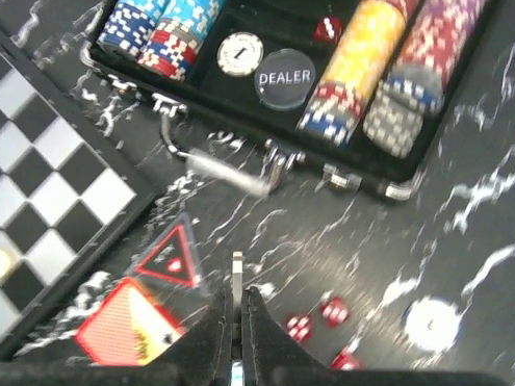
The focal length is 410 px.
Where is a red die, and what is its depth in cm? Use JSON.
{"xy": [336, 312], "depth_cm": 29.5}
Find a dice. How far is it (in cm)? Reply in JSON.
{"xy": [329, 28], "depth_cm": 31.6}
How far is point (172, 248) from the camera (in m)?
0.34
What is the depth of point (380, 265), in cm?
31.1
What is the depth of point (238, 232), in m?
0.34
